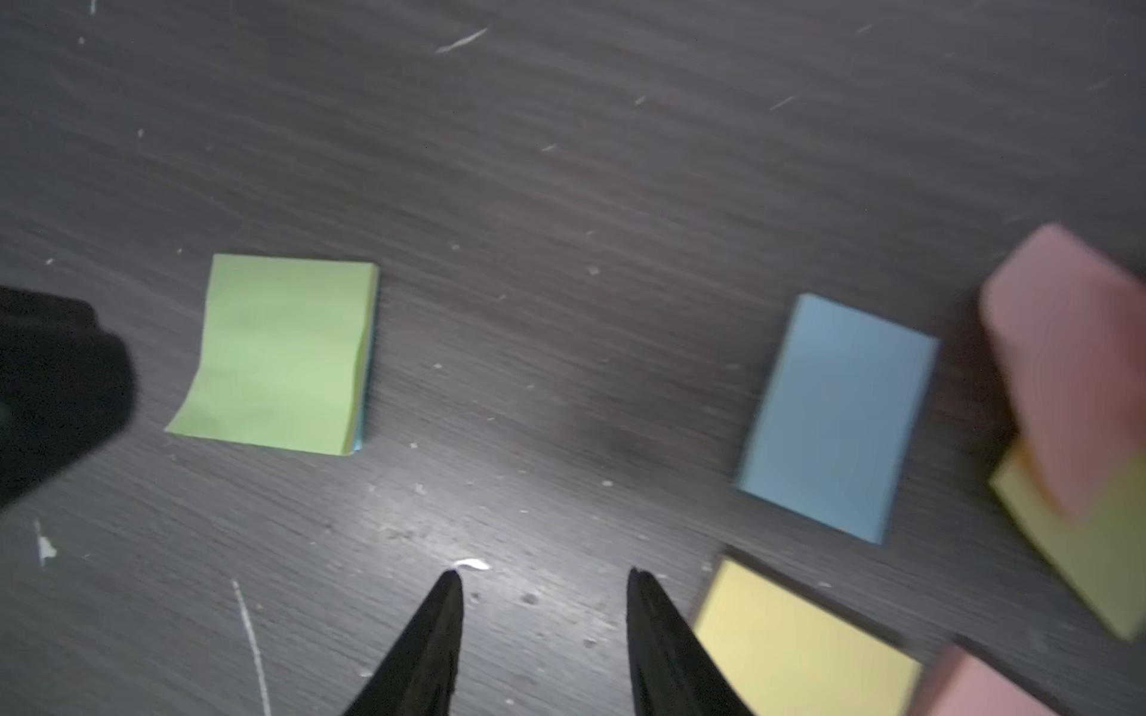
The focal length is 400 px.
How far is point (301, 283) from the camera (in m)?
0.178
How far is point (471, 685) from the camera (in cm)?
16.7
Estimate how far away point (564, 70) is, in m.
0.176
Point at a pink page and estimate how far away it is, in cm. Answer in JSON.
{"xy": [969, 690], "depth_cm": 14.7}
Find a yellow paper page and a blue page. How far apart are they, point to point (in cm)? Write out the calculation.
Yellow paper page: at (801, 664), depth ≈ 15.0 cm
Blue page: at (829, 436), depth ≈ 15.4 cm
Difference in the image plane ≈ 8.0 cm
Depth difference = 15.4 − 15.0 = 0.4 cm
Distance = √(difference in the image plane² + depth difference²) = √(8.0² + 0.4²) = 8.0 cm
